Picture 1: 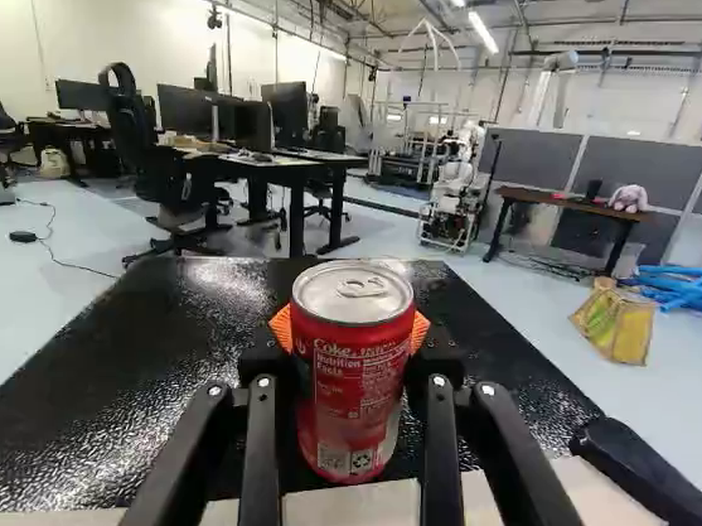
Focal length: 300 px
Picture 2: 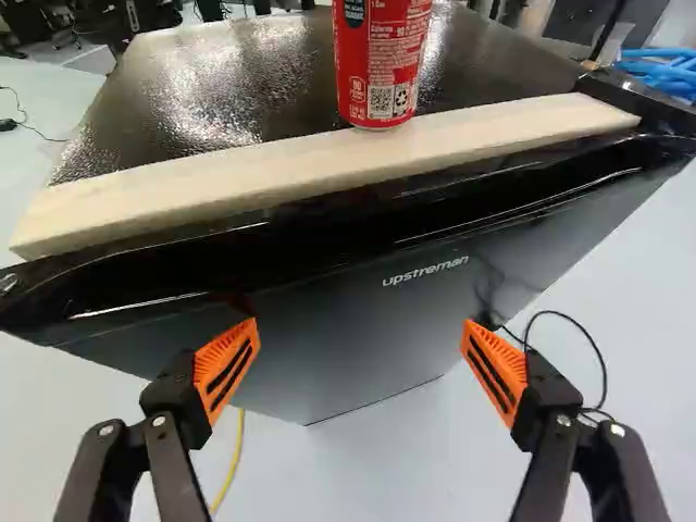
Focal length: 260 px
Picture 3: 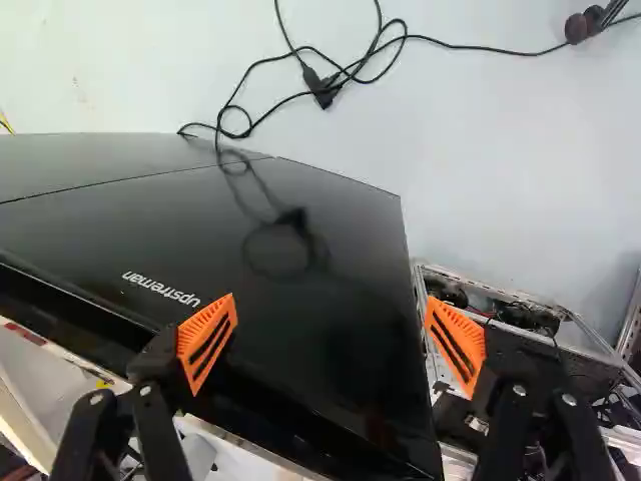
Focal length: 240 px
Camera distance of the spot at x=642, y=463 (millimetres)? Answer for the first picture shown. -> Maybe 192 mm.
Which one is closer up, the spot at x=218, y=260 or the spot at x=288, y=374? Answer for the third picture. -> The spot at x=288, y=374, it seems.
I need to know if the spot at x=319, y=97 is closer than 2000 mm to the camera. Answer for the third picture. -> yes
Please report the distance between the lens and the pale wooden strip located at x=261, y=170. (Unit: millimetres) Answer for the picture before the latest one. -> Its depth is about 164 mm.
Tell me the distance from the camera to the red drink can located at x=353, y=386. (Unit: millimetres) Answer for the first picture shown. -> Estimated at 130 mm.
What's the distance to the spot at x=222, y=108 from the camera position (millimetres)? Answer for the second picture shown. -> The depth is 219 mm.
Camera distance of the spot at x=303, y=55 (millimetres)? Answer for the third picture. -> Maybe 743 mm.
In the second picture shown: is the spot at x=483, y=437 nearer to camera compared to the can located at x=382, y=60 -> no
